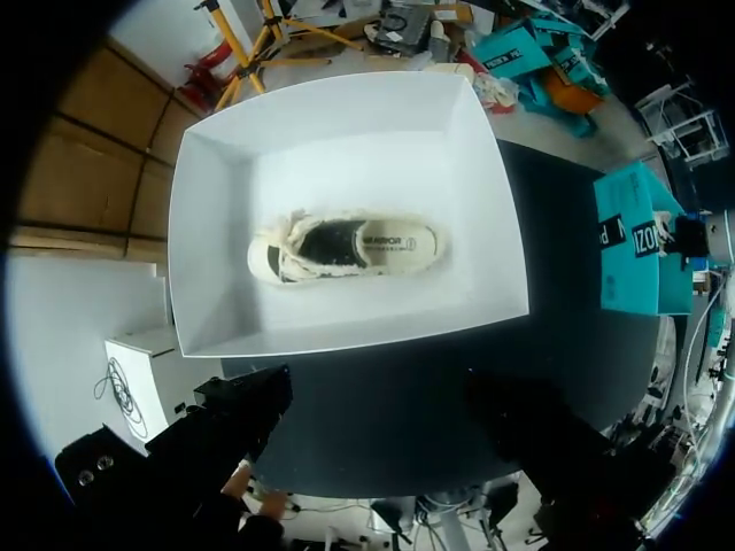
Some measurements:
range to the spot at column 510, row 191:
20 cm.
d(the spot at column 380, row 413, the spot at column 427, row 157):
41 cm.
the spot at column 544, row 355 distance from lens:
35 cm.
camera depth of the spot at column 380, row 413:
34 cm.
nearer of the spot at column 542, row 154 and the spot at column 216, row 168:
The spot at column 216, row 168.
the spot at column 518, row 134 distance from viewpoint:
55 cm.
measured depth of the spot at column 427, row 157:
34 cm.
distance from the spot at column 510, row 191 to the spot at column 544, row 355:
32 cm.
